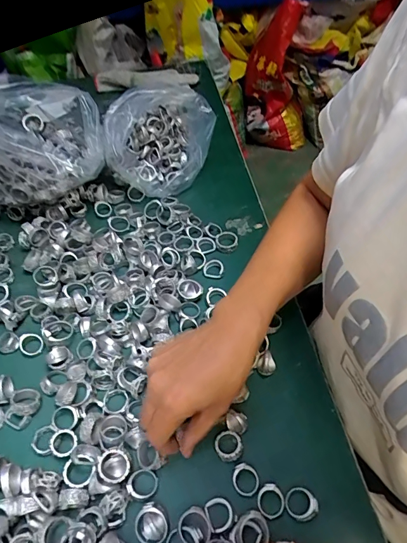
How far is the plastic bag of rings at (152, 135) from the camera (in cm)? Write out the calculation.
Edge pixels: (103, 121), (216, 121)
Real size ≈ 15.5 cm
Size in the image = 216 − 103 = 113 px
Focal length ≈ 400 px
Distance from the camera = focal length × real size / size in the image = 400 × 15.5 / 113 = 54.9 cm
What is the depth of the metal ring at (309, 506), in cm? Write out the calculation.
Edge pixels: (301, 486), (301, 522)
Real size ≈ 2.8 cm
Size in the image = 522 − 486 = 36 px
Distance from the camera = focal length × real size / size in the image = 400 × 2.8 / 36 = 31.1 cm
